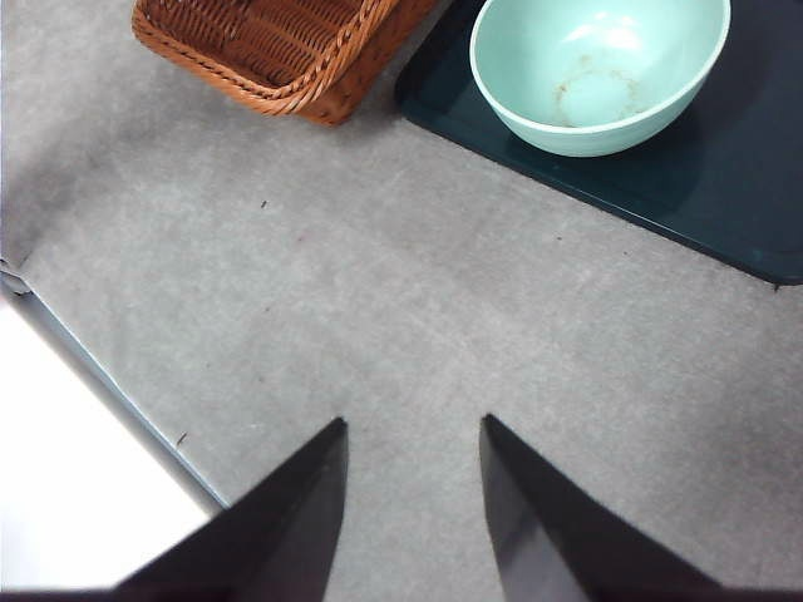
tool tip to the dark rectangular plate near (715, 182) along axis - 18 cm
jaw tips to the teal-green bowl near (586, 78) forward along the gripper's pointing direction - 25 cm
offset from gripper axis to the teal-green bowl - 10 cm right, then 7 cm up
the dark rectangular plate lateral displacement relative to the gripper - 15 cm right
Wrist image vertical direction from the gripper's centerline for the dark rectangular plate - up
